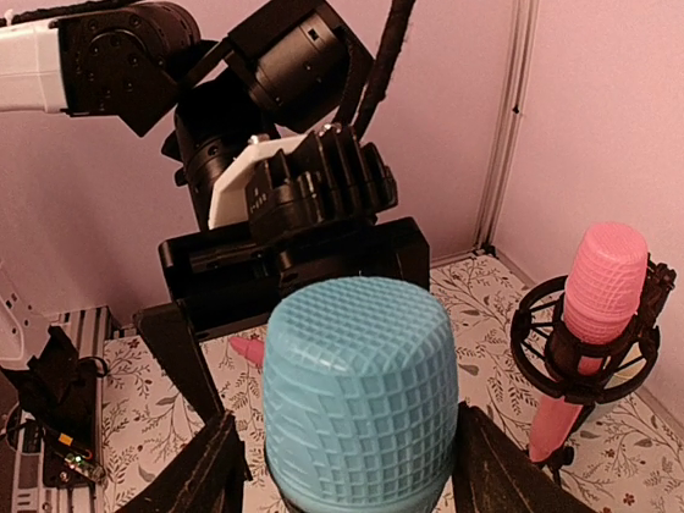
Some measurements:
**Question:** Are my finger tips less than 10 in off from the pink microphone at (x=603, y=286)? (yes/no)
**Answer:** Yes.

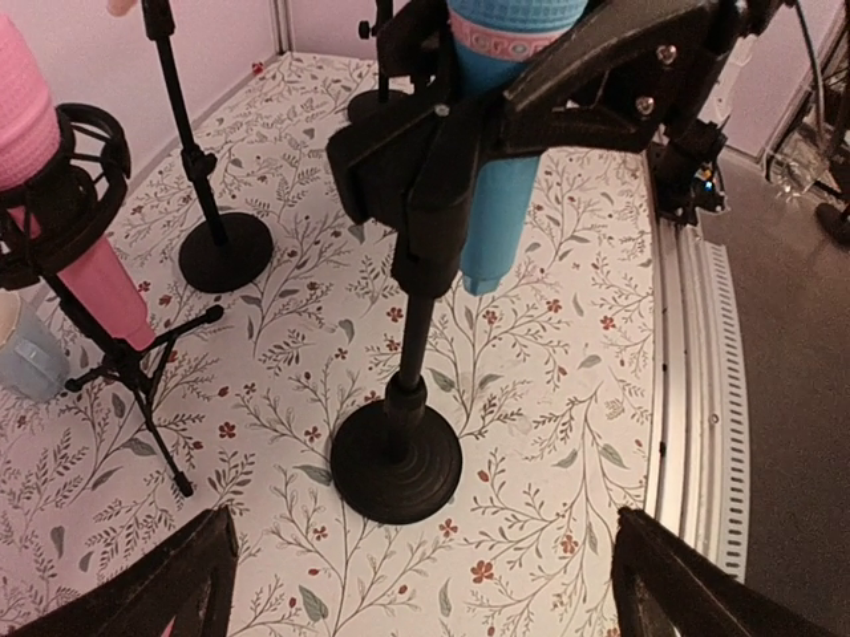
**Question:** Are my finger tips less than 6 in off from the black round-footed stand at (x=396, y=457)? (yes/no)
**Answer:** No.

